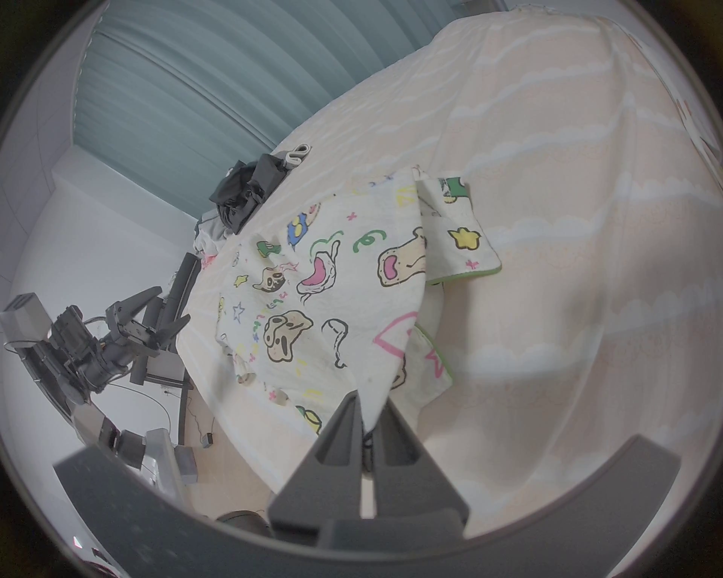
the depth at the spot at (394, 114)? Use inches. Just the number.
10.0
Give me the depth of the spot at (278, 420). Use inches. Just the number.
6.8
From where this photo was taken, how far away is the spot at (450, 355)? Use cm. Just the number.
10.6
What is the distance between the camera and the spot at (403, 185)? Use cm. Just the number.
12.3
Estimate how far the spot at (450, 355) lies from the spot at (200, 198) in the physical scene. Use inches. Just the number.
106.2
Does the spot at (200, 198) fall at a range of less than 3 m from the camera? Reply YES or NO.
YES
